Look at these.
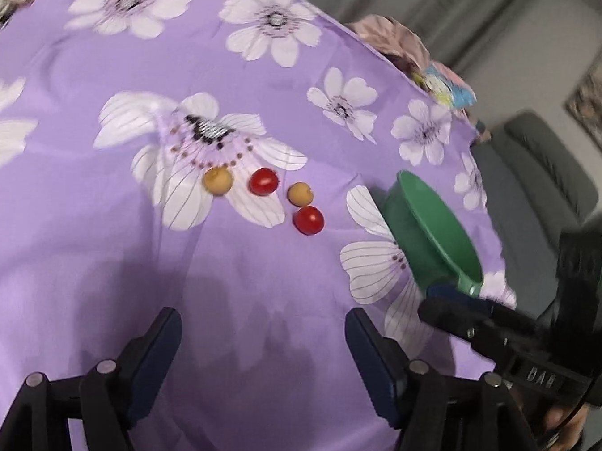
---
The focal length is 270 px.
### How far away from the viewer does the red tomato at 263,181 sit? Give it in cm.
27.1 centimeters

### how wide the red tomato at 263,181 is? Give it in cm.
3.3 centimeters

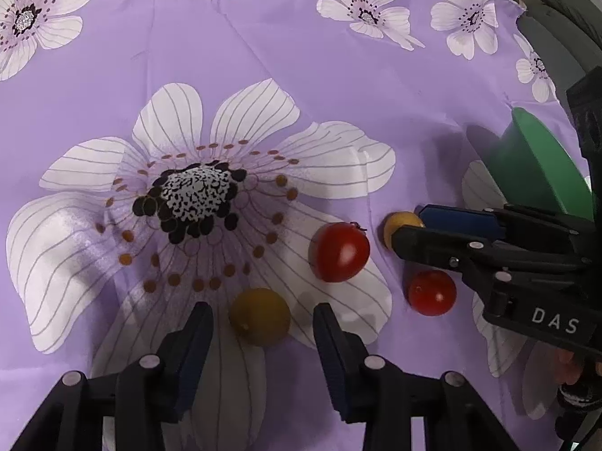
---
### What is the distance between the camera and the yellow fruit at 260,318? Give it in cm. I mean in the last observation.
10.8 centimeters

